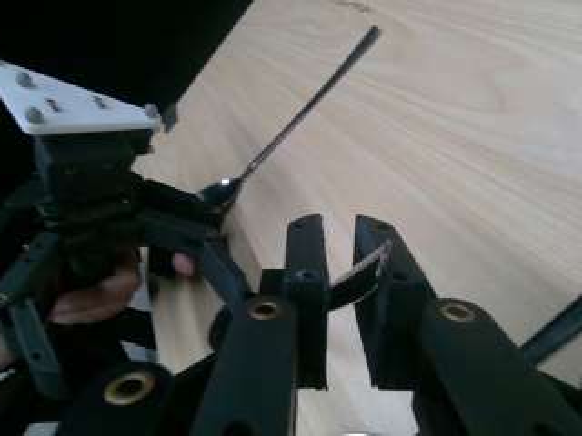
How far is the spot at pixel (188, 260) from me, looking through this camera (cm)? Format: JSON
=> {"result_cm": 24.3}
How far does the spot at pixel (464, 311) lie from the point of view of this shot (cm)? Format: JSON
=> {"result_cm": 6.8}
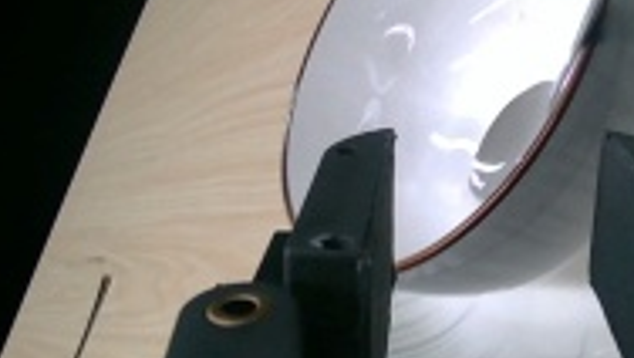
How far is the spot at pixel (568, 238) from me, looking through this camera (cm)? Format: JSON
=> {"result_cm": 14.6}
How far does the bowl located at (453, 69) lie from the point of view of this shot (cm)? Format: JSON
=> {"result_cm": 22.2}
